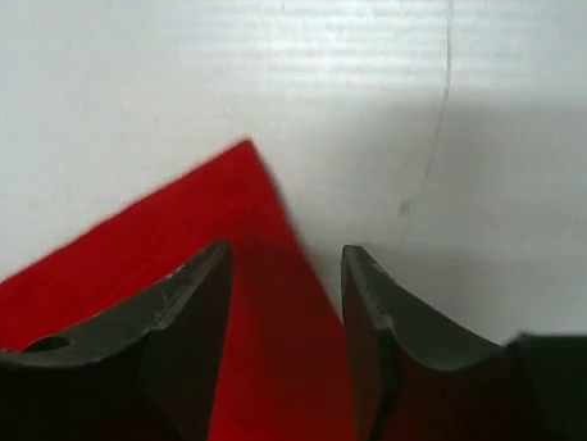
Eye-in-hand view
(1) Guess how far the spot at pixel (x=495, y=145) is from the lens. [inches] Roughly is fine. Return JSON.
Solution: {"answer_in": 5}
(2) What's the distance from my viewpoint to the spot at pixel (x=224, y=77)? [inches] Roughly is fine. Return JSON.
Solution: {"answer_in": 6}
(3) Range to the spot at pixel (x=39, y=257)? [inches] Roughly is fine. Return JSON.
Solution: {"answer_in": 7}
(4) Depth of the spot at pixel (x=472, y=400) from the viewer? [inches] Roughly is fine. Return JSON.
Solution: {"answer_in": 2}
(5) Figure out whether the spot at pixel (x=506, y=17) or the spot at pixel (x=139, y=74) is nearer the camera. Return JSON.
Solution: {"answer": "spot at pixel (x=506, y=17)"}
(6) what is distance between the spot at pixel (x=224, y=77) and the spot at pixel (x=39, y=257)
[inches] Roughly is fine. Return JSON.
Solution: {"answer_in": 4}
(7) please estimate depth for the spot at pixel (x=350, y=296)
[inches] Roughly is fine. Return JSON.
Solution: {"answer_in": 5}
